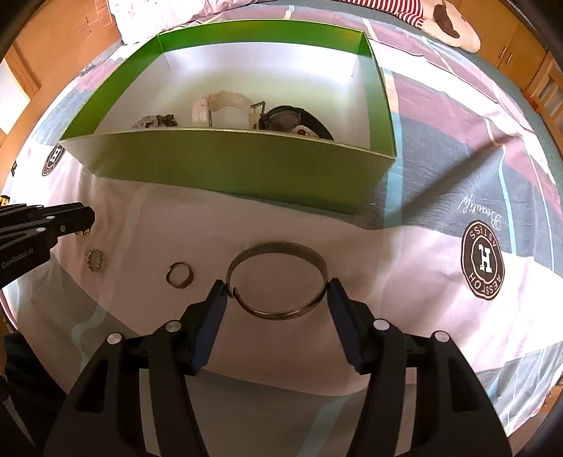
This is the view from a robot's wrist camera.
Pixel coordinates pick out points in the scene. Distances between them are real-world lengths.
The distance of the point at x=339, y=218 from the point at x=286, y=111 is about 93 millimetres.
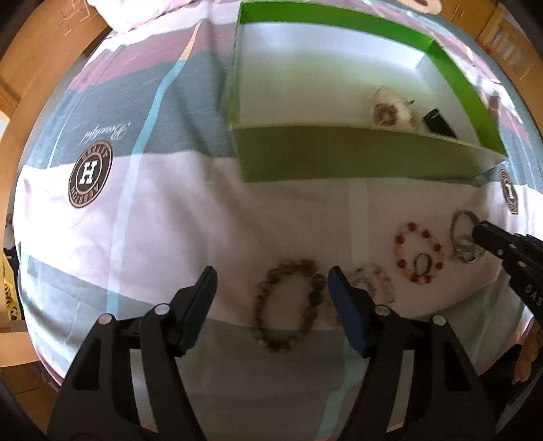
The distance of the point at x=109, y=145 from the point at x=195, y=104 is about 111 millimetres.
